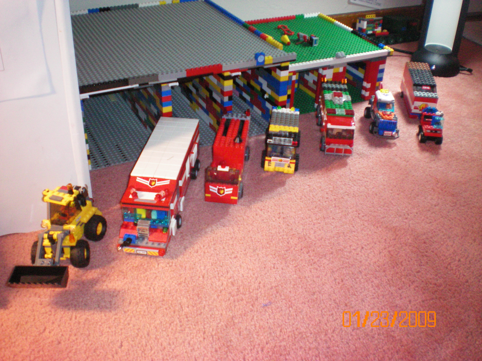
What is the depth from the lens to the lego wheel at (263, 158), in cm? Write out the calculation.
Opposite edges: (264, 149), (262, 168)
True size parallel to the image plane ≈ 3.1 cm
Apparent size = √((264 - 262)² + (168 - 149)²) = 19 px
Focal length ≈ 530 px
Depth = focal length · true size / apparent size = 530 · 3.1 / 19 = 86.5 cm
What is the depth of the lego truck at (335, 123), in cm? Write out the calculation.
Opposite edges: (335, 81), (335, 154)
True size parallel to the image plane ≈ 13.6 cm
Apparent size = 154 - 81 = 73 px
Depth = focal length · true size / apparent size = 530 · 13.6 / 73 = 98.7 cm
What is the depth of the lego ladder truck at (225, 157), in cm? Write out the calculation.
Opposite edges: (236, 114), (220, 202)
True size parallel to the image plane ≈ 14.8 cm
Apparent size = √((236 - 220)² + (202 - 114)²) = 89 px
Depth = focal length · true size / apparent size = 530 · 14.8 / 89 = 88.1 cm
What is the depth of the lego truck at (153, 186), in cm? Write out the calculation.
Opposite edges: (181, 118), (137, 253)
True size parallel to the image plane ≈ 21.2 cm
Apparent size = √((181 - 137)² + (253 - 118)²) = 142 px
Depth = focal length · true size / apparent size = 530 · 21.2 / 142 = 79.1 cm
